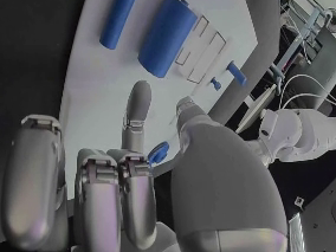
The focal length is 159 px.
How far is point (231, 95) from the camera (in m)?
0.472
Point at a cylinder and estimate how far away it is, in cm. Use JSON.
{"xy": [166, 35], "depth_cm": 12.6}
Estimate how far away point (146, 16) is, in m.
0.130
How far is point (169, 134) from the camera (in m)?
0.356
